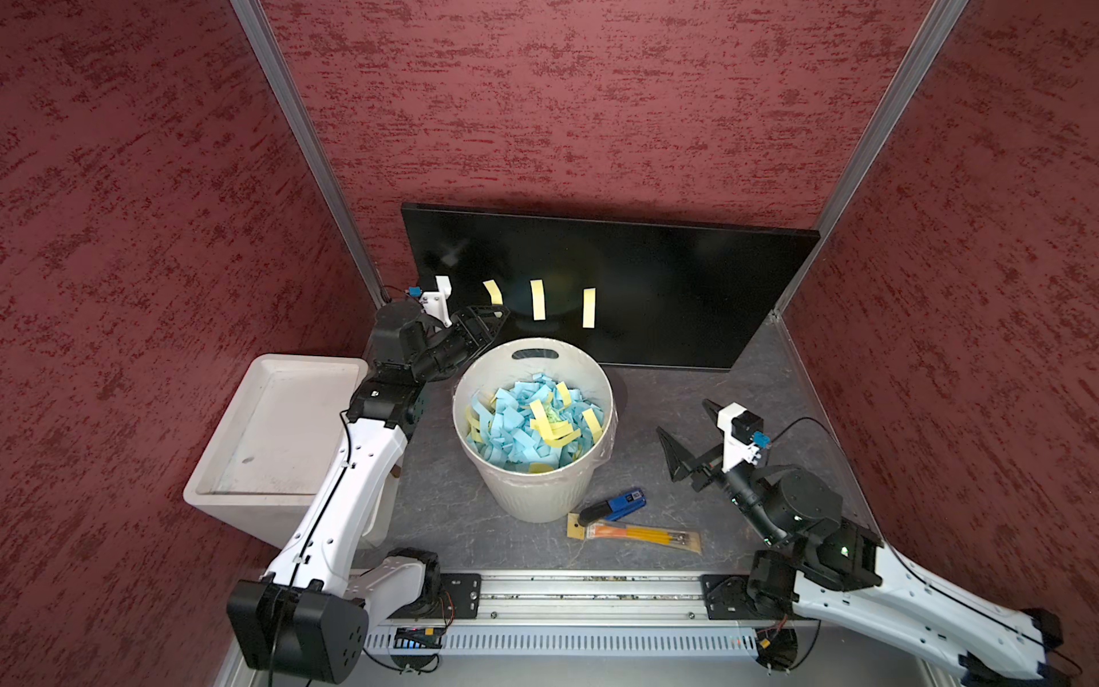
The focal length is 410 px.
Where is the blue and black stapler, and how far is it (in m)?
(617, 508), 0.866 m
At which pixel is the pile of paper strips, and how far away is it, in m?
(538, 423), 0.715 m
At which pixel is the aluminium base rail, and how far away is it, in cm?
(639, 597), 76.6 cm
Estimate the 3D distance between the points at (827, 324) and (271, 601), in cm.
119.8
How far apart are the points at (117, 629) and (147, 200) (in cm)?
55.6
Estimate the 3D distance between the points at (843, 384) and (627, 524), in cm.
62.9
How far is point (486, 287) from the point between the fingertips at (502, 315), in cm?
5.4
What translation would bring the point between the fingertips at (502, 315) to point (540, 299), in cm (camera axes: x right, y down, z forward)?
6.5, -2.7, 0.0
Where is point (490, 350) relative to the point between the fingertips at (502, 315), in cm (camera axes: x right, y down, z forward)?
-2.5, 6.2, 3.0
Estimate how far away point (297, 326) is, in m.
0.877
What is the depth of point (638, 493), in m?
0.841
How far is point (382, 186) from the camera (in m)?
0.985
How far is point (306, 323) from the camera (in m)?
0.905
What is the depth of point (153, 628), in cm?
57.1
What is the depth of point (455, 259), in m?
0.706
